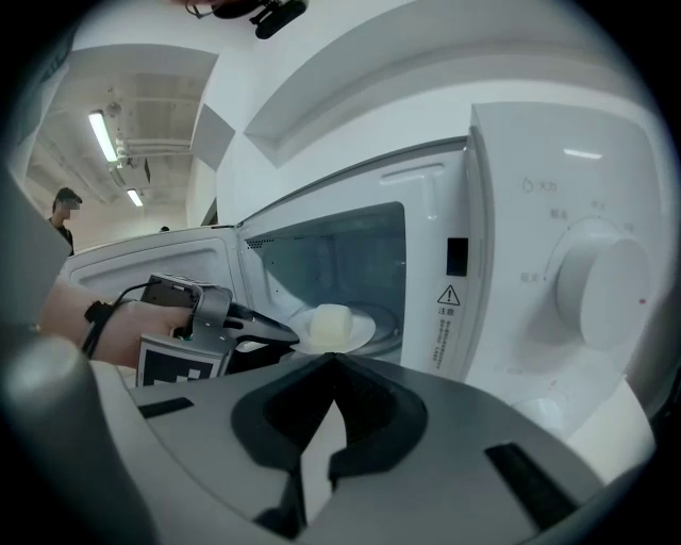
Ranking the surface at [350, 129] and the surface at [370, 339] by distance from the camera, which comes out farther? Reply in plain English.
Of the surface at [350, 129] and the surface at [370, 339], the more distant from the viewpoint is the surface at [350, 129].
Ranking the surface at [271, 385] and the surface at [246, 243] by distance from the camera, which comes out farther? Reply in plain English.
Of the surface at [271, 385] and the surface at [246, 243], the more distant from the viewpoint is the surface at [246, 243].
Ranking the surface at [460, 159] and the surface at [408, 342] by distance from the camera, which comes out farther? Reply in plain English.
Of the surface at [460, 159] and the surface at [408, 342], the more distant from the viewpoint is the surface at [408, 342].
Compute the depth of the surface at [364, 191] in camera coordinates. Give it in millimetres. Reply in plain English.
The surface at [364, 191] is at a depth of 107 mm.
